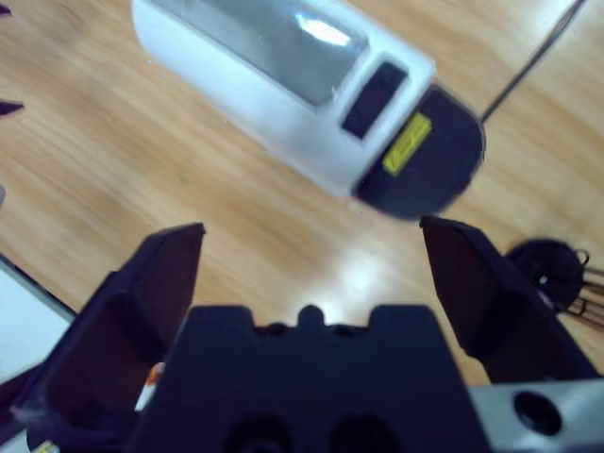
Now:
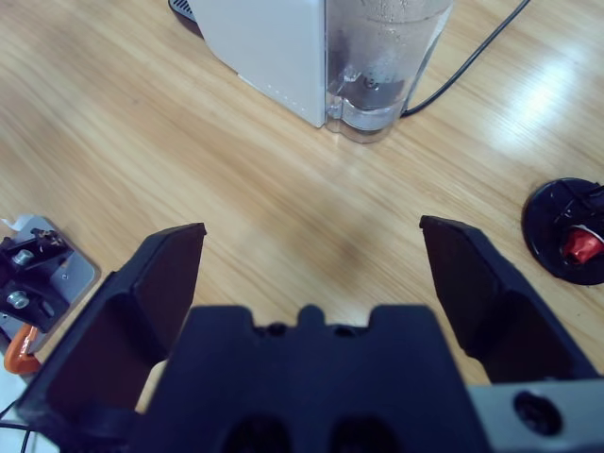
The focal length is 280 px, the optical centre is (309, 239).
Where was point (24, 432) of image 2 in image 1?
hidden
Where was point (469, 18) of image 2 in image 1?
[482, 70]
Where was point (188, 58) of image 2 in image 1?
[218, 130]
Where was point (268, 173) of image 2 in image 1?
[302, 240]
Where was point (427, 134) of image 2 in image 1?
hidden
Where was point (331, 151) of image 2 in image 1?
[351, 219]
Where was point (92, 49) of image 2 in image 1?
[126, 121]
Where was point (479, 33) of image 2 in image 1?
[490, 89]
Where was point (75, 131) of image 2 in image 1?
[138, 207]
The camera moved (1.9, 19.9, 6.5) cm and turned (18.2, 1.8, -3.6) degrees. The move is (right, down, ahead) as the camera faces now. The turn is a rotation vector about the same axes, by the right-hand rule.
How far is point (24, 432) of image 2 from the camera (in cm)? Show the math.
Match in image 1: hidden, so can't triangulate
Depth by eye ≈ 26.3 cm
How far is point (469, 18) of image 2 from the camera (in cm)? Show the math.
Match in image 1: (482, 70)
Lens distortion: small
Without the rotation = (482, 70) rotated by (-18.2, -1.8, 3.6) degrees = (457, 186)
Disparity in y = 186 - 18 = 168 px
Pixels from centre = 186 - 239 = -53 px
Depth = (focal length · move down - pixels from centre · move ahead) / disparity = (280 · 19.9 - (-53) · 6.5) / 168 = (5572 - (-344.5)) / 168 = 5916.5 / 168 = 35.2 cm
